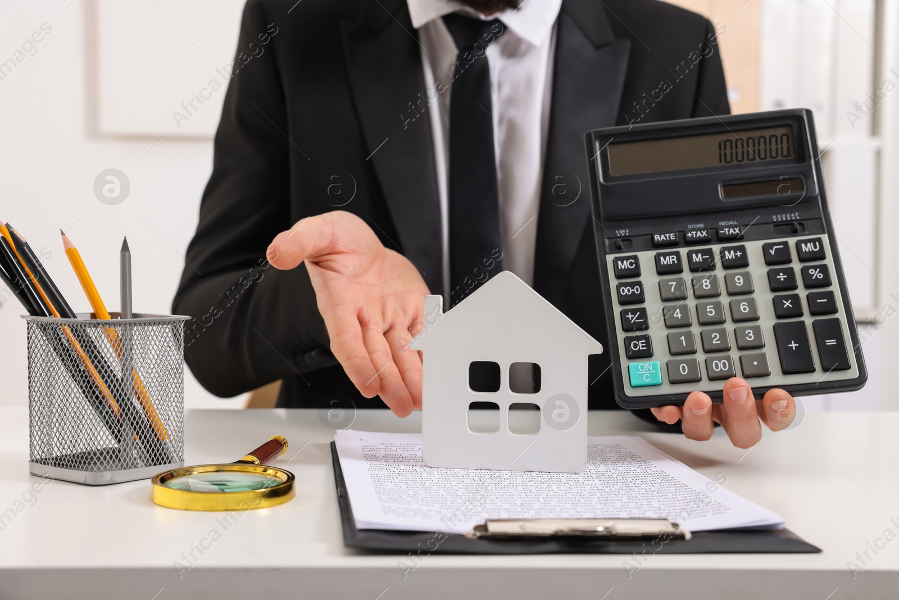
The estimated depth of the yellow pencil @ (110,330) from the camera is fifty-five centimetres.
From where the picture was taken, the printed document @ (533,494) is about fifty centimetres away.
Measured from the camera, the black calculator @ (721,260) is sixty-five centimetres away.
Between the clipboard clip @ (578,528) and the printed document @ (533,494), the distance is six centimetres.
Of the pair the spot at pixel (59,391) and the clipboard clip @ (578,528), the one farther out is the spot at pixel (59,391).
